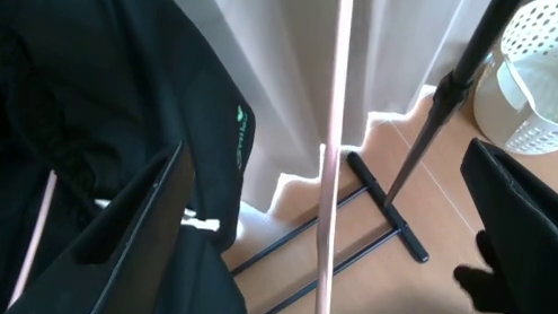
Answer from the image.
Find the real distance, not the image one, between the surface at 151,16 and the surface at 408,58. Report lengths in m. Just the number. 0.686
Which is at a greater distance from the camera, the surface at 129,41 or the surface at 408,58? surface at 408,58
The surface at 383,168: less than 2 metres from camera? yes
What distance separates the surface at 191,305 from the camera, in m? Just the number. 0.382
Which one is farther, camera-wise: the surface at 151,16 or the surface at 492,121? surface at 492,121
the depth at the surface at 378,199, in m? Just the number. 1.096
